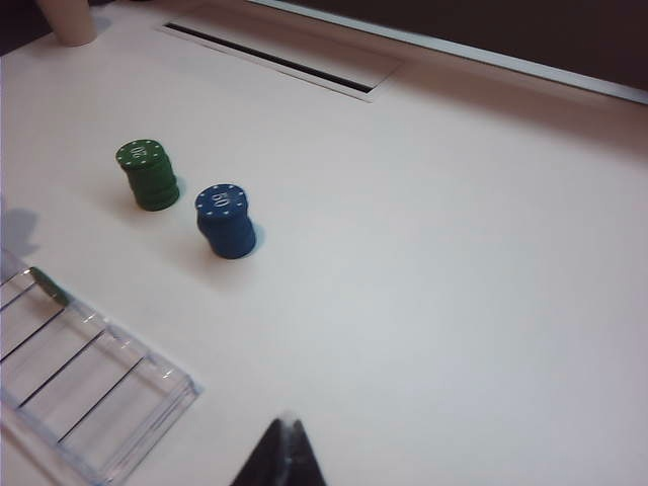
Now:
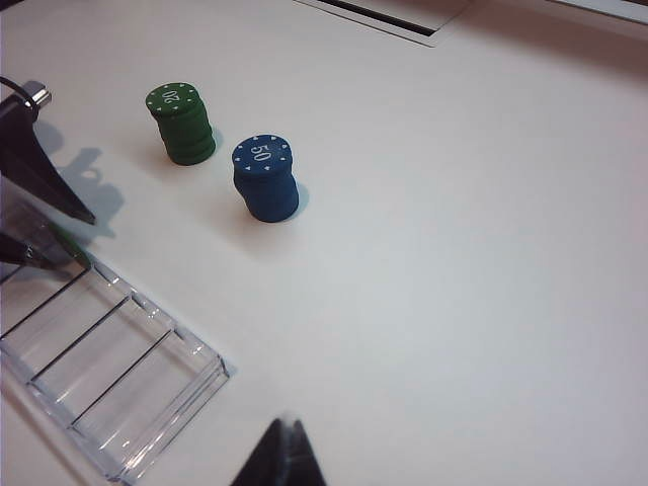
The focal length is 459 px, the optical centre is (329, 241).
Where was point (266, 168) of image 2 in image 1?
[225, 212]
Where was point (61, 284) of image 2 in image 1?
[41, 321]
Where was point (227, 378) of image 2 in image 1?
[195, 396]
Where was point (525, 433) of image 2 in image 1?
[445, 423]
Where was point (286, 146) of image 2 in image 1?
[241, 193]
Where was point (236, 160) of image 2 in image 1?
[199, 206]
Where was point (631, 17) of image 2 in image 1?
[536, 73]
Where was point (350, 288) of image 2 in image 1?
[301, 312]
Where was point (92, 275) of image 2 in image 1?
[69, 313]
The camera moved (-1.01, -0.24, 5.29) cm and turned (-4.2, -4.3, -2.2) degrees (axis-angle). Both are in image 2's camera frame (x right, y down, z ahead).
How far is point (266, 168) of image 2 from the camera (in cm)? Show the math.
In image 1: (225, 212)
Lens distortion: small
Corrected for the turn = (225, 212) rotated by (4.2, 4.3, 2.2) degrees = (262, 175)
Parallax in y = 175 − 168 = 7 px, too small to triangulate
Depth ≈ 29.0 cm
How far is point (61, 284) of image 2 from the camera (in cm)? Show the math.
In image 1: (41, 321)
Lens distortion: small
Corrected for the turn = (41, 321) rotated by (4.2, 4.3, 2.2) degrees = (87, 274)
Parallax in x = 87 − 61 = 26 px
Pixels from centre = 87 − 329 = -242 px
Depth = (focal length × move right − pixels from centre × move ahead) / parallax = (459 × (-1.01) − (-242) × 5.29) / 26 = (-463.59 − (-1280.18)) / 26 = 816.59 / 26 = 31.4 cm
